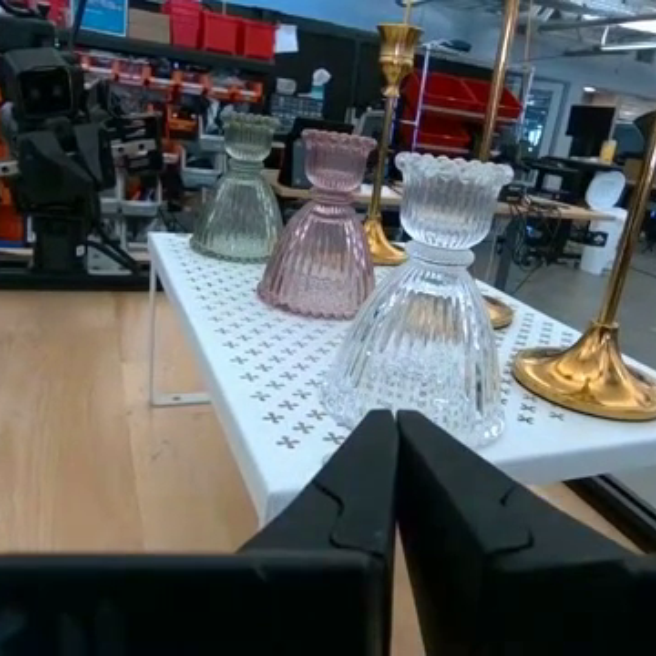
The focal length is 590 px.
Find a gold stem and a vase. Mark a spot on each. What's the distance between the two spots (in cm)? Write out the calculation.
Gold stem: at (644, 192), depth ≈ 23.5 cm
Vase: at (319, 270), depth ≈ 31.0 cm
Offset across the image ≈ 13.4 cm
Depth offset = 31.0 - 23.5 = 7.5 cm
Distance = sqrt(offset across the image^2 + depth offset^2) = sqrt(13.4^2 + 7.5^2) = 15.4 cm
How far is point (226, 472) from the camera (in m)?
0.41
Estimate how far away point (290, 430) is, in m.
0.20
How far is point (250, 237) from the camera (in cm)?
39.4
